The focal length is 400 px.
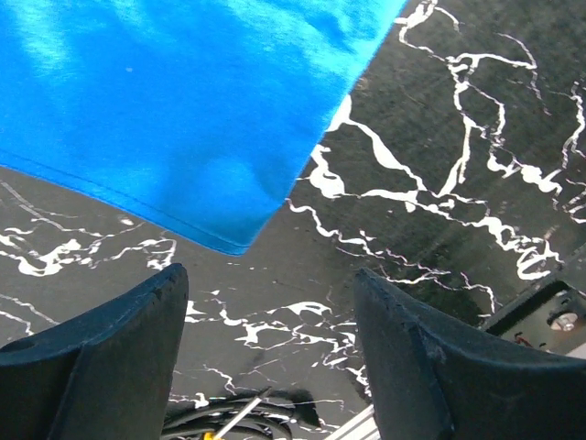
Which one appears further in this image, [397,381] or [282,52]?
[282,52]

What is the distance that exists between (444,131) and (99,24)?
144 millimetres

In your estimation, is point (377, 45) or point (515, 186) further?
point (515, 186)

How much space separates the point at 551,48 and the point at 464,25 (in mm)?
44

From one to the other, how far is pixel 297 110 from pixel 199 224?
0.209ft

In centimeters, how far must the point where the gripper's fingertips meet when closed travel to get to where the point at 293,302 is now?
8.8

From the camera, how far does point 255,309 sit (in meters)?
0.228

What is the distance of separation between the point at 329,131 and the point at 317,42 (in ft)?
0.124

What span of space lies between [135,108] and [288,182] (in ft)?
0.222

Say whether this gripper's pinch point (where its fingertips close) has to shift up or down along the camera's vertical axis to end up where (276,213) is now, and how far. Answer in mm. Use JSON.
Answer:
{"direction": "up", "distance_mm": 22}

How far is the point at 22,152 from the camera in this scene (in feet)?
0.456

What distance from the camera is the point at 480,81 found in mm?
169

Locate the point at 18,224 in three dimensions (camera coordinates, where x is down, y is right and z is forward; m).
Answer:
(0.002, -0.115, 0.160)

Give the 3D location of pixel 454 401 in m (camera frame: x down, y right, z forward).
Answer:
(0.031, 0.027, 0.067)

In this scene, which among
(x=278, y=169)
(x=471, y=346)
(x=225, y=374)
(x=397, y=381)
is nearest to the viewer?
(x=471, y=346)

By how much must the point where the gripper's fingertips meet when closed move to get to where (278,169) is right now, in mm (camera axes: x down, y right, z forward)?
(-40, 3, 18)

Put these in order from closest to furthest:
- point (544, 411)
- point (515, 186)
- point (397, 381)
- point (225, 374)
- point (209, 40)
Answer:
point (544, 411)
point (397, 381)
point (209, 40)
point (515, 186)
point (225, 374)

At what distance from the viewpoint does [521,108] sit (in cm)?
18.2

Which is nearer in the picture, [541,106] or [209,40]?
[209,40]

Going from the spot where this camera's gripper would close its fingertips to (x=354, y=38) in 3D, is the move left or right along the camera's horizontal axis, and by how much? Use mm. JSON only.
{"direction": "right", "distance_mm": 31}

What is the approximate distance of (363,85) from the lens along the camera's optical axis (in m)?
0.158

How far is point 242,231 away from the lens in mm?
178

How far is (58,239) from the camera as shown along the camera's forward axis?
16.9 cm

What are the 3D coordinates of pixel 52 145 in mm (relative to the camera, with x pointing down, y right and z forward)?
(-27, -88, 140)

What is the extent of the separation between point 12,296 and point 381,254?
0.189 m

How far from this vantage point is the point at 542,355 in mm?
71

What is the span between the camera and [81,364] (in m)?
0.067
